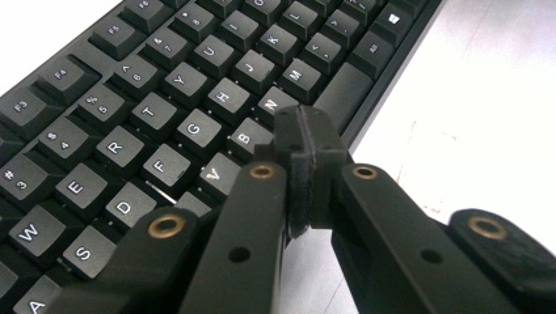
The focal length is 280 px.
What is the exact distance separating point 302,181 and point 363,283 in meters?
0.03

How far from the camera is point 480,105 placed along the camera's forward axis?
5.98 inches

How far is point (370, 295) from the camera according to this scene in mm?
63

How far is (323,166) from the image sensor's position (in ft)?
0.27

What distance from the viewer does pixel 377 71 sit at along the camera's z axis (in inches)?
5.22

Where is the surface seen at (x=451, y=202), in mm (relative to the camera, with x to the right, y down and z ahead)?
(82, 21, 131)

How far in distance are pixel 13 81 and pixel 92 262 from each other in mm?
102

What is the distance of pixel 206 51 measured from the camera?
0.404 feet

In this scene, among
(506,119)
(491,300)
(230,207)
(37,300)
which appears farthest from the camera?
(506,119)

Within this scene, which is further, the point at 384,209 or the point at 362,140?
the point at 362,140

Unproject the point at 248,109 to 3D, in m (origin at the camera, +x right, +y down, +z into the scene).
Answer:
(-0.012, -0.020, 0.121)

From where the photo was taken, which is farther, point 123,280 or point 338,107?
point 338,107

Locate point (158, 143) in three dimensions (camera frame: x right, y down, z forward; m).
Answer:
(-0.047, -0.005, 0.113)

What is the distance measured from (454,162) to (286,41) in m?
0.10

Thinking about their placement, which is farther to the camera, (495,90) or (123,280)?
(495,90)

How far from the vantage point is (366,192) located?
0.07m

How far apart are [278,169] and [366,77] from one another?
0.250ft

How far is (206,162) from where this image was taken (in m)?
0.11

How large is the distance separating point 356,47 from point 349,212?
0.09 m

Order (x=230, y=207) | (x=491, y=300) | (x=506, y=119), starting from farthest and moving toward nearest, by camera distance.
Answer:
(x=506, y=119) > (x=230, y=207) > (x=491, y=300)

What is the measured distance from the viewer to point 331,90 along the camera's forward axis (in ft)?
0.41

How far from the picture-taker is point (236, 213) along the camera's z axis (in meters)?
0.06

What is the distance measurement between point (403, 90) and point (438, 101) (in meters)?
0.02
